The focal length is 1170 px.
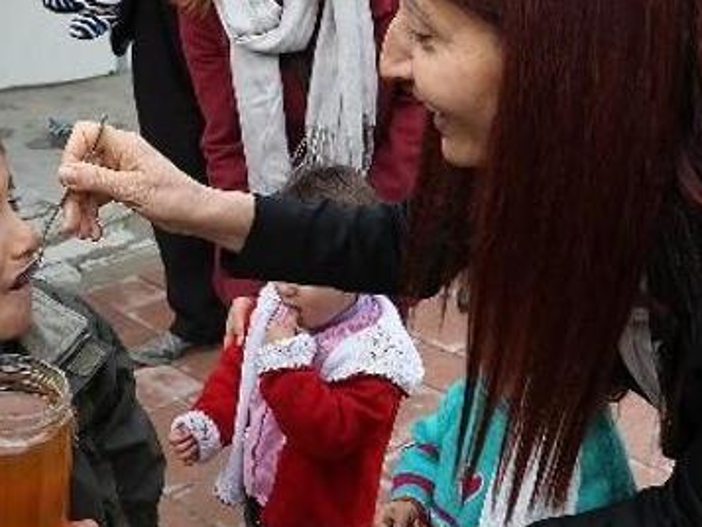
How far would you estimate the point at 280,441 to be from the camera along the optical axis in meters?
2.46

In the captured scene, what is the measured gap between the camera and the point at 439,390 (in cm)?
405

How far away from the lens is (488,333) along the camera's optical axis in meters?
1.64

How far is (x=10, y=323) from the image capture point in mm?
1775

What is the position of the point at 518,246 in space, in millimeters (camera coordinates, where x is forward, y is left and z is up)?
(1506, -211, 21)

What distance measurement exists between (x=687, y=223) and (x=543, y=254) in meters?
0.17

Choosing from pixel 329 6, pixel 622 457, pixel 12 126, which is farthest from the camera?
pixel 12 126

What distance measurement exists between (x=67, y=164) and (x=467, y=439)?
0.81 m

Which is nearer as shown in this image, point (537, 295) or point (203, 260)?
point (537, 295)

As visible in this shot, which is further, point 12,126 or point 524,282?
point 12,126

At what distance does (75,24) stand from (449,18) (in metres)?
2.50

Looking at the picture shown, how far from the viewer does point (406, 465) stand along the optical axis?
2139mm

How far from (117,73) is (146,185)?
5.23m

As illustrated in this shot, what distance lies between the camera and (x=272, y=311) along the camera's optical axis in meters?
2.41

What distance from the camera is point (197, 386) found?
154 inches

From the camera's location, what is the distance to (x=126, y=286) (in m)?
4.60

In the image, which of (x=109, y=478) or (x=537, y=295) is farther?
(x=109, y=478)

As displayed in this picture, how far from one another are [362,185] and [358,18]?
0.80m

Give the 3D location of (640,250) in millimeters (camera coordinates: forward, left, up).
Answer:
(1468, -354, 15)

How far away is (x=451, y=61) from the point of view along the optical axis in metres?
1.46

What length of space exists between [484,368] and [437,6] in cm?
53

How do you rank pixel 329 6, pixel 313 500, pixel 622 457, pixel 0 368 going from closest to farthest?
pixel 0 368, pixel 622 457, pixel 313 500, pixel 329 6

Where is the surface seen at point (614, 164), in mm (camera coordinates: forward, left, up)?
(1405, -309, 117)
